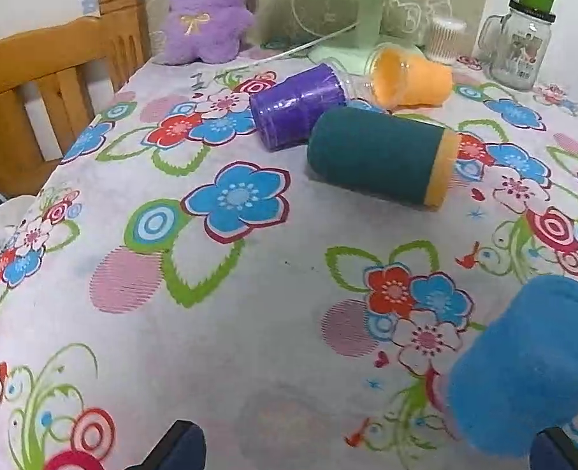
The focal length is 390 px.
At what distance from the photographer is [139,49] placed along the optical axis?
58.5cm

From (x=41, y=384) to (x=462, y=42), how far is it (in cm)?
68.3

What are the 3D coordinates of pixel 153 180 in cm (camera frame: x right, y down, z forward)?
(-12.2, -5.1, 33.5)

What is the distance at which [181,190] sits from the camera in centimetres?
32.0

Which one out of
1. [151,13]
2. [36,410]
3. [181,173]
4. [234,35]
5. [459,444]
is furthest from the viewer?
[151,13]

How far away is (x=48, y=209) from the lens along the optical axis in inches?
12.57

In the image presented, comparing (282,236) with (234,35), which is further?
(234,35)

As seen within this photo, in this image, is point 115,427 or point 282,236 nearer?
point 115,427

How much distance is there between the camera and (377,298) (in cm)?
23.2

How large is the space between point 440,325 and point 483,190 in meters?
0.155

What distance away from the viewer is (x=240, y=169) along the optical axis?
33.7 cm

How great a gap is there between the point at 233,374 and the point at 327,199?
0.513 feet

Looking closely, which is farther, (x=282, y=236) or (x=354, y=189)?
(x=354, y=189)

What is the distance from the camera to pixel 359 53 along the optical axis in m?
0.511

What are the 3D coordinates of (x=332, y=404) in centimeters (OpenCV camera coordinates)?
(2.1, 8.6, 18.5)

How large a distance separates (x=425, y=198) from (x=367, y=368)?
0.451 ft

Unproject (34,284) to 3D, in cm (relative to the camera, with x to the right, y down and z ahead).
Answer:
(-20.0, 2.6, 25.8)

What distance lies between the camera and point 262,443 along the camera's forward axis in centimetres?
17.3

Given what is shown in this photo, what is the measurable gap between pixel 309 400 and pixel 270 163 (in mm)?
213

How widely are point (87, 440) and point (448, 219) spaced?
0.941ft

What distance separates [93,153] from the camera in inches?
15.14

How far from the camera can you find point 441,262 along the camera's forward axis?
9.91 inches

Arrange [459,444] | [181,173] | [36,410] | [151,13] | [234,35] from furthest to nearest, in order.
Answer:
[151,13] → [234,35] → [181,173] → [36,410] → [459,444]
